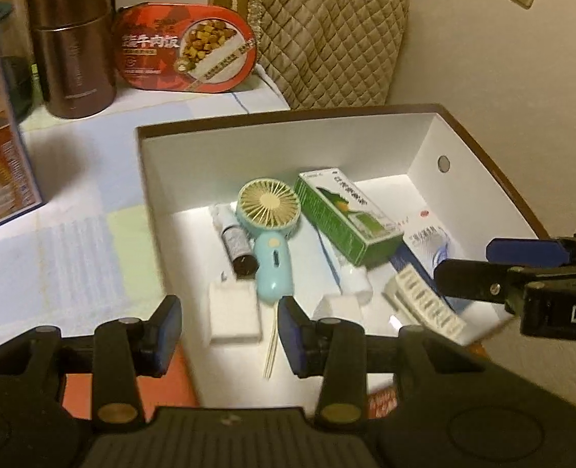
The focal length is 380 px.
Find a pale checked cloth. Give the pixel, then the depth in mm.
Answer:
(62, 245), 328 mm

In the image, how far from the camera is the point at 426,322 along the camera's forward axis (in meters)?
0.318

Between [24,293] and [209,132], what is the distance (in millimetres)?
228

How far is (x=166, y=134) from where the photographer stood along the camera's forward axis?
298mm

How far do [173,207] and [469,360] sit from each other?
339 millimetres

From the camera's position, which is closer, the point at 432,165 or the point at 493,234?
the point at 493,234

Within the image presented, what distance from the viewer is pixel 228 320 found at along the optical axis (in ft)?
0.980

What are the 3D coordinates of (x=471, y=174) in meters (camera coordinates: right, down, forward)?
(0.208, -0.063, 0.391)

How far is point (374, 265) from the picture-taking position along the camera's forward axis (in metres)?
0.391

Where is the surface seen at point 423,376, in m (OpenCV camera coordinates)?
(0.029, 0.030, 0.074)

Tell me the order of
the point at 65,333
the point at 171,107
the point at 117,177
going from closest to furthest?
the point at 65,333
the point at 117,177
the point at 171,107

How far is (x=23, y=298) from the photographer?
0.933 ft

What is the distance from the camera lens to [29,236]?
32.3 centimetres

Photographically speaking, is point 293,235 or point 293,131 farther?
point 293,235

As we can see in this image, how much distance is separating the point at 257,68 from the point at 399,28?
38.5 cm

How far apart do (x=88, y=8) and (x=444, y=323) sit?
0.508 m

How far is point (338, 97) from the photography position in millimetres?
783

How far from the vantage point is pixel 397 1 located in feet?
2.210
